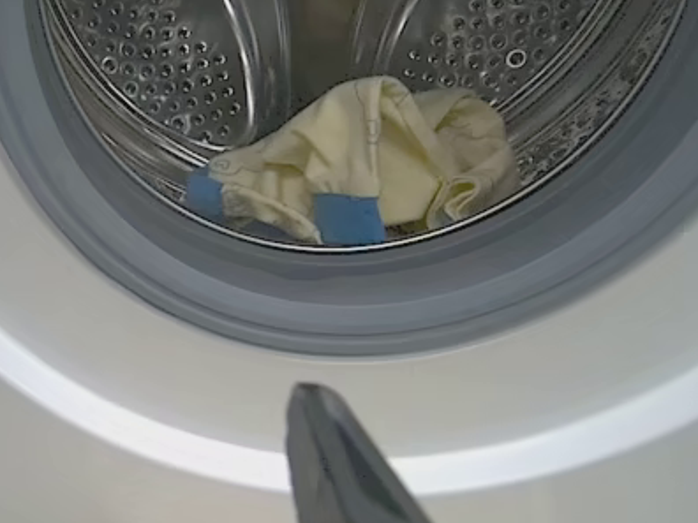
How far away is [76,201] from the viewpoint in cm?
35.5

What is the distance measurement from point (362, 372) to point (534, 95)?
0.382 metres

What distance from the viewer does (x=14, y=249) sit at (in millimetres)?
365

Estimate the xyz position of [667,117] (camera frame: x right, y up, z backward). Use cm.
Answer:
(12.4, 5.8, -39.4)

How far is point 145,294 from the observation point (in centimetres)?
38.5

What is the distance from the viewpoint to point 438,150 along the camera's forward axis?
510 mm

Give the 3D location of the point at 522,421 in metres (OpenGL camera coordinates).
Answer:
(0.081, -0.078, -0.456)

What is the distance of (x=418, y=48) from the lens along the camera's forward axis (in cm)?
71.7

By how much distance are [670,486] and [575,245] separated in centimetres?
13.7

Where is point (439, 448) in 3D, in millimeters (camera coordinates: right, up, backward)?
(43, -94, -461)

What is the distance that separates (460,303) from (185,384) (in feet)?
0.434

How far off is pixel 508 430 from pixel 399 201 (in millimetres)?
135

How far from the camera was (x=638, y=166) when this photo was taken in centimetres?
40.0

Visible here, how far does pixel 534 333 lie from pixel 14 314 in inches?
9.43

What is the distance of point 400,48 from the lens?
2.342 ft

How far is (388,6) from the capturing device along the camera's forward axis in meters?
0.693

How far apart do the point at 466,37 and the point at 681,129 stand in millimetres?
357

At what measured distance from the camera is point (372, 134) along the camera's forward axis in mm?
497
